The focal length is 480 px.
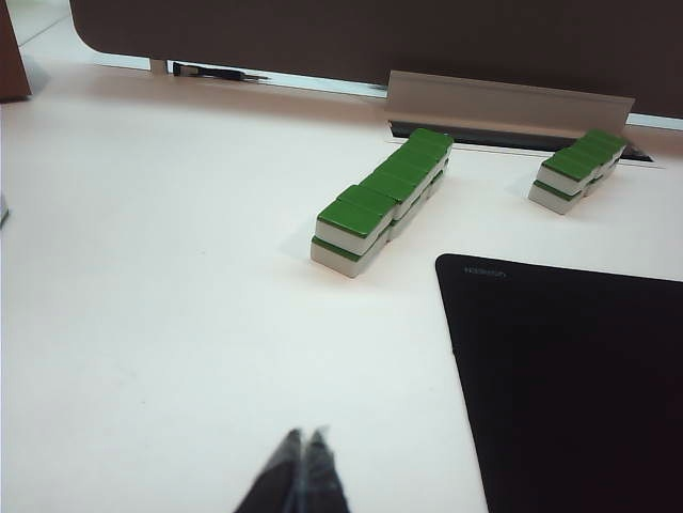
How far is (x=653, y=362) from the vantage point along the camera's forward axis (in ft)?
1.17

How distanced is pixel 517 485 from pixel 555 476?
25 mm

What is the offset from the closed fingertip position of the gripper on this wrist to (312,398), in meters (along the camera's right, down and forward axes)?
(-0.014, 0.048, 0.202)

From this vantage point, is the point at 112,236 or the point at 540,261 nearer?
the point at 112,236

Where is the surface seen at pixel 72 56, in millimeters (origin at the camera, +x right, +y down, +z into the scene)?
(-395, -286, 690)

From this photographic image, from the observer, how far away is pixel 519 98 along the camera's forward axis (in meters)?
0.70

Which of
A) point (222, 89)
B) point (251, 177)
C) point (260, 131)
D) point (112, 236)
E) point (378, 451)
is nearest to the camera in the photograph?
point (378, 451)

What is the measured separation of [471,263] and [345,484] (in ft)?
0.75

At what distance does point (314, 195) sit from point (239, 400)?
24.8 cm

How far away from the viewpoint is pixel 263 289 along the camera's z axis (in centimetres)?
36.7

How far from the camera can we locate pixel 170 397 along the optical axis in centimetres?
28.4

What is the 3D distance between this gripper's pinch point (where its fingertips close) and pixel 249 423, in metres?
0.20

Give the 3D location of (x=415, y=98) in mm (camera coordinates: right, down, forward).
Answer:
(92, -224, 684)

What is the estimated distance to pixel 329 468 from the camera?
0.26 metres

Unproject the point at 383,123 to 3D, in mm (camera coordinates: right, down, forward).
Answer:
(45, -182, 655)

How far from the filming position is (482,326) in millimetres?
363

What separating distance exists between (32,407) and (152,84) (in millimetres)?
498

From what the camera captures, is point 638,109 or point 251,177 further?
point 638,109

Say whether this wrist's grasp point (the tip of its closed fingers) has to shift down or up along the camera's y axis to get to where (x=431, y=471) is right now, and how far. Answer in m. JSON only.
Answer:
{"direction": "down", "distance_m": 0.081}

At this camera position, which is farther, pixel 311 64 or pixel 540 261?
pixel 311 64

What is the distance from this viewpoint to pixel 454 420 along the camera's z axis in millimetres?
298

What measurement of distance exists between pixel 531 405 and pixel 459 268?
13.6 centimetres

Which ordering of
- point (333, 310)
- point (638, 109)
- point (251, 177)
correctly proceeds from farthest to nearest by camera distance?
point (638, 109), point (251, 177), point (333, 310)

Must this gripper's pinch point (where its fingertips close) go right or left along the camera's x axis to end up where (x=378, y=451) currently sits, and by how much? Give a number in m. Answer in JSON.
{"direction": "right", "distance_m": 0.025}

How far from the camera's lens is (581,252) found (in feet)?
1.54

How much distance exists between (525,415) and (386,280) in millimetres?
145

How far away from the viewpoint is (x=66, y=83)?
0.61 meters
